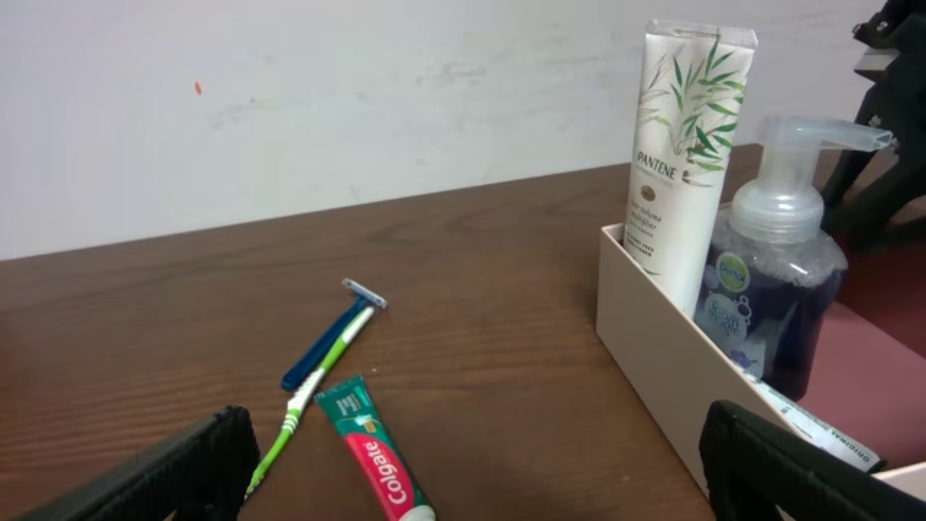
Operator: If the robot's other arm moved the toothpaste tube seen at (x=345, y=403) into line with this gripper, toward which side of the image would it move it?
Robot: right
Operator: In this image, should the gripper shift left or right to narrow the gap between itself and the green toothbrush seen at (x=300, y=398)?
Robot: left
